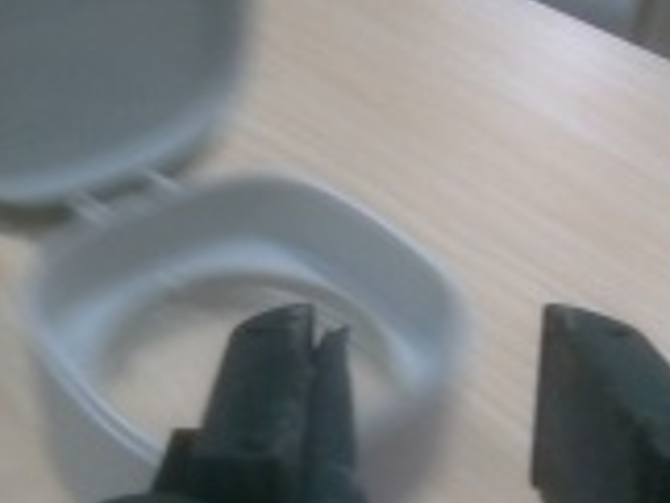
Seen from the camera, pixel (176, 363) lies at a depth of 11.7 inches.
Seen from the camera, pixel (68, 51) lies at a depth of 6.8 inches.
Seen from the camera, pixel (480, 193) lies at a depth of 15.4 inches.
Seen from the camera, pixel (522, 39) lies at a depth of 20.5 inches.
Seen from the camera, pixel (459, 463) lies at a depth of 10.7 inches.
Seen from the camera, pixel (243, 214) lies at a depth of 7.7 inches.
